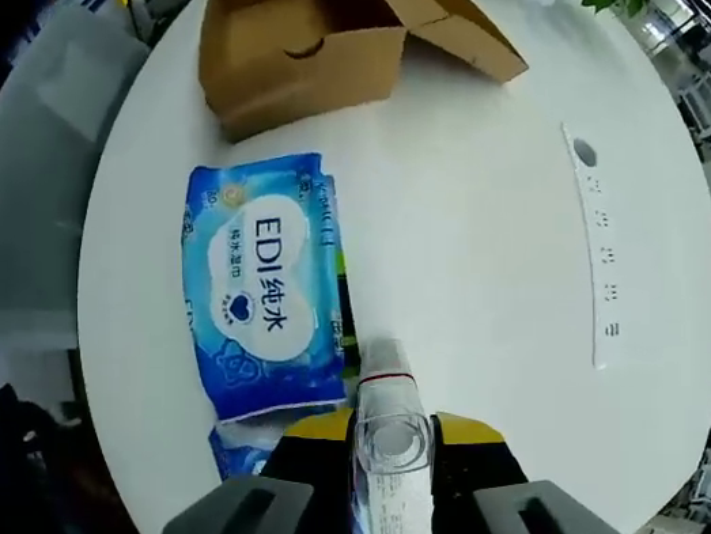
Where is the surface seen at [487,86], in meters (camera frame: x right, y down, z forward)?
(0.139, -0.206, 0.250)

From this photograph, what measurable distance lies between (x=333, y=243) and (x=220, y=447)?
6.51 inches

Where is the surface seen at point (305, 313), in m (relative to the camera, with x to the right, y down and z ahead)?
(-0.032, 0.029, 0.179)

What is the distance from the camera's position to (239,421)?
0.536 ft

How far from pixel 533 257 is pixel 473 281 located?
6.7 centimetres

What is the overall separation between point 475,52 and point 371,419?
10.56 inches

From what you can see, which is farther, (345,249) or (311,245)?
(345,249)

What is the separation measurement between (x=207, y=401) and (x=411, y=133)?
0.29 metres

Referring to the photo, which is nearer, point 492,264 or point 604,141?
point 492,264

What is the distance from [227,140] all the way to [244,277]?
0.14 m

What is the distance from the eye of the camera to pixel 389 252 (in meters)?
0.22

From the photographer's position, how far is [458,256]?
0.724ft

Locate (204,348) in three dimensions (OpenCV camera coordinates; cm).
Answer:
(-10.6, 5.4, 17.3)

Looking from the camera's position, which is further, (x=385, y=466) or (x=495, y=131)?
(x=495, y=131)

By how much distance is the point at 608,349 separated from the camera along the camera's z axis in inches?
8.28

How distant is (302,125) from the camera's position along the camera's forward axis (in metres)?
0.23

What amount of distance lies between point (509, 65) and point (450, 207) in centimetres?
16.5

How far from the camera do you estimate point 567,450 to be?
19.4 centimetres

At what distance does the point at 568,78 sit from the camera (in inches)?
10.45

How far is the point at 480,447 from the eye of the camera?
0.07 meters

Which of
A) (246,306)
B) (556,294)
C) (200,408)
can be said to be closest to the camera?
(246,306)

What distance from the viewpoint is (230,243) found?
0.598ft

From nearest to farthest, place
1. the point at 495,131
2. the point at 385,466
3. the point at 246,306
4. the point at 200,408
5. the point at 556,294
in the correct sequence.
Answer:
the point at 385,466 → the point at 246,306 → the point at 200,408 → the point at 556,294 → the point at 495,131
